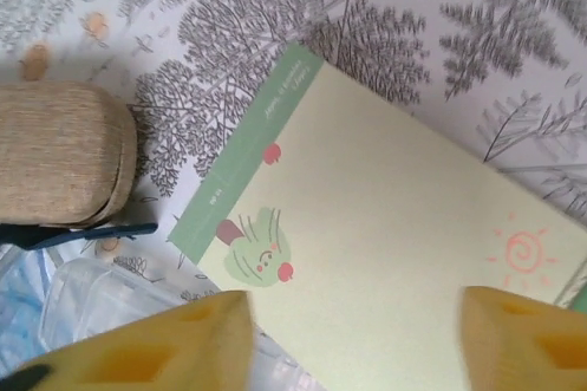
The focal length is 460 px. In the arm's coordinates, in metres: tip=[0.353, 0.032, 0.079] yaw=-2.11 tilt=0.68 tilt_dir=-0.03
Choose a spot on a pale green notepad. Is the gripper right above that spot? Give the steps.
Pale green notepad: at (406, 229)
Spot straight below the gripper: (420, 270)
Gap right in the image ≈ -0.004 m
Gap up in the image ≈ 0.013 m
Image right, in the arm's axes = (cos(yaw), sin(yaw)) = (cos(-2.11), sin(-2.11)) = (-0.513, -0.858)
Image up, in the arm's axes = (-sin(yaw), cos(yaw)) = (0.858, -0.513)
Move = gap right * image right + gap up * image up = -0.004 * (-0.513, -0.858) + 0.013 * (0.858, -0.513) = (0.013, -0.003) m
Target = tip + move = (0.353, 0.032) + (0.013, -0.003) = (0.366, 0.029) m
Length of the move = sqrt(0.013^2 + (-0.003)^2) = 0.013 m
Lined up (within 0.02 m)? 0.013 < 0.02, so yes
